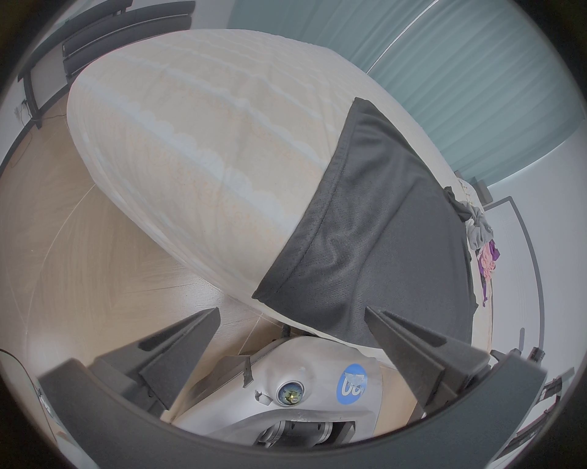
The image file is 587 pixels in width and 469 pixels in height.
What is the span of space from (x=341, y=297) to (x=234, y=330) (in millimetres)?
416

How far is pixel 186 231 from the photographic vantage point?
107mm

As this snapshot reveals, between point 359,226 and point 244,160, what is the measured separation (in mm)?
112

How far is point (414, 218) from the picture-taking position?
19.8 cm

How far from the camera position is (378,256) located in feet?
0.458

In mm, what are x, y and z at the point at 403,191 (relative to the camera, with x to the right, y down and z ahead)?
(165, -64, 204)

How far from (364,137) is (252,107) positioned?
0.165 meters

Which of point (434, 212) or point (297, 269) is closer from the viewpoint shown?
point (297, 269)

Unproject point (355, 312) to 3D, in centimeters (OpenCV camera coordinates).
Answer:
(5.5, 6.9, 12.6)

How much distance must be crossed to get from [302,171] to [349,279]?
10.1cm

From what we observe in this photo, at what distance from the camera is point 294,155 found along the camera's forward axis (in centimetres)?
13.6

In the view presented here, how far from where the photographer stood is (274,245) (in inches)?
4.49

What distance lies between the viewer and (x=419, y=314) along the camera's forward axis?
0.155 metres

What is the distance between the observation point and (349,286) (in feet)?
0.404

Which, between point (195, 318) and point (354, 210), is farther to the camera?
point (354, 210)

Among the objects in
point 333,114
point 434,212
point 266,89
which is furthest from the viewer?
point 434,212

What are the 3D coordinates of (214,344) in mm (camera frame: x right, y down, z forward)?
(-224, 313, 365)

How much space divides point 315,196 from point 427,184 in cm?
34.5

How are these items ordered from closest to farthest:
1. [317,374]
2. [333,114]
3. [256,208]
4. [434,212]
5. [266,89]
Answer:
1. [256,208]
2. [266,89]
3. [333,114]
4. [317,374]
5. [434,212]

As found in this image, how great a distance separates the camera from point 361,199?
5.76 inches

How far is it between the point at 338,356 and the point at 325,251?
29.5cm

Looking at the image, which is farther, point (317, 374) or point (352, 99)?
point (352, 99)

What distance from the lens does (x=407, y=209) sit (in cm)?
19.5
